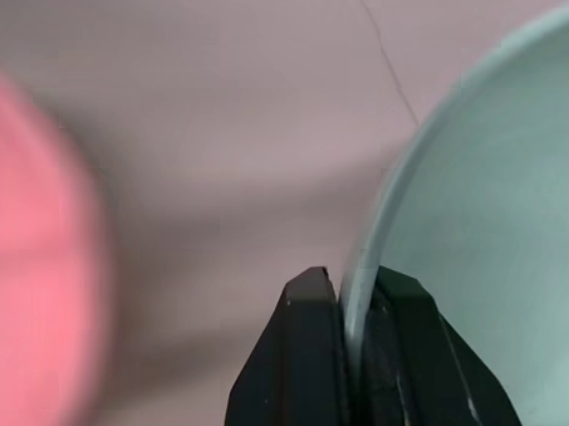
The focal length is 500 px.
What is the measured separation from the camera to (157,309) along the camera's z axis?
0.168 meters

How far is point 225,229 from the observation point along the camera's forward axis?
19.3 cm

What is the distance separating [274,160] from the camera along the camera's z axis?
0.701ft

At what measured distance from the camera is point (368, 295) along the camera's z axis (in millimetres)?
75

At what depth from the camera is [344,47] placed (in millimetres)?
256

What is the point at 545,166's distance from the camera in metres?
0.115

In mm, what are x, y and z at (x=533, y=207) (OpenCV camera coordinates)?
(60, -1, 118)

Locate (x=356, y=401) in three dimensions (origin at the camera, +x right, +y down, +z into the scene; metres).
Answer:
(0.010, 0.026, 0.068)

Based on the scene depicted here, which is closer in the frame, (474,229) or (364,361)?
(364,361)

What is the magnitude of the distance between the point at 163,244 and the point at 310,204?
0.213 feet

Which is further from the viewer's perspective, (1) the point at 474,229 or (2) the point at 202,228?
(2) the point at 202,228

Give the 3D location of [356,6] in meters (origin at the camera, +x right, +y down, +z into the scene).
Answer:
(0.039, -0.111, 0.270)

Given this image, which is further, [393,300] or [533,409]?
[533,409]

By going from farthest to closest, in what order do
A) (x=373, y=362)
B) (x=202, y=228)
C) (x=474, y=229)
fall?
(x=202, y=228)
(x=474, y=229)
(x=373, y=362)

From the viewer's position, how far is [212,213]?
0.634 feet

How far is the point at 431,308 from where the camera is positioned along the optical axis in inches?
2.82

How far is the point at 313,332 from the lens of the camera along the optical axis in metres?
0.069

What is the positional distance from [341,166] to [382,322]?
0.519 feet

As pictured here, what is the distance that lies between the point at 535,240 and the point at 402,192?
2.19 inches

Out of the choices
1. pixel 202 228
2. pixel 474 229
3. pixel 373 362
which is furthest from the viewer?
pixel 202 228

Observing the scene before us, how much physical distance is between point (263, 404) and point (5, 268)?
12.4cm

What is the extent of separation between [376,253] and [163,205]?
12.2 centimetres
